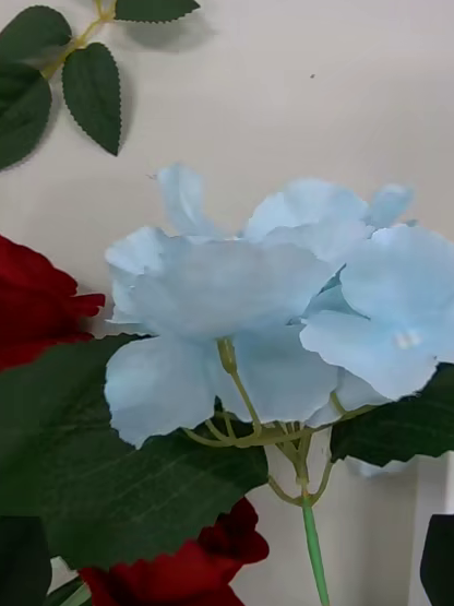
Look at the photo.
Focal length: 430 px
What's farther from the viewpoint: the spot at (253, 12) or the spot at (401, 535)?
The spot at (253, 12).

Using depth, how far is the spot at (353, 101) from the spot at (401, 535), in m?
Roughly 0.212 meters.

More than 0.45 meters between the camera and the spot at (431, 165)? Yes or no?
No.

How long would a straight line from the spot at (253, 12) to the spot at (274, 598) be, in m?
Roughly 0.294 meters.

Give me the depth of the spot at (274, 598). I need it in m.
Roughly 0.199 meters.

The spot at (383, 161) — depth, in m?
Roughly 0.213 meters.

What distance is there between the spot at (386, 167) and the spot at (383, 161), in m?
Roughly 0.004 meters.

